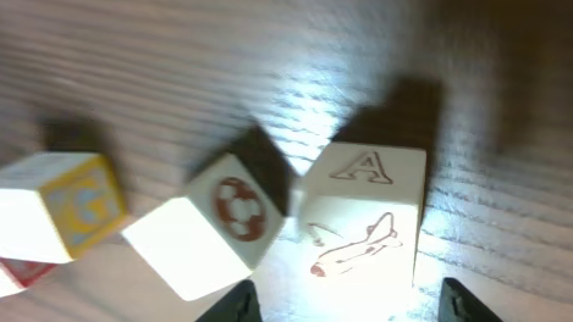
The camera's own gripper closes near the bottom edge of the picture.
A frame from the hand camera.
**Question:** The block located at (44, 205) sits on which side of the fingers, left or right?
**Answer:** left

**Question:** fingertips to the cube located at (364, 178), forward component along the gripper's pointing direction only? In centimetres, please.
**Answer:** 2.0

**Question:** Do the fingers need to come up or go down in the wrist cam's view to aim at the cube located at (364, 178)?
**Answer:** up

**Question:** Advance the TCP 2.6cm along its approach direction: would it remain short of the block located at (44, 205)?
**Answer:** yes

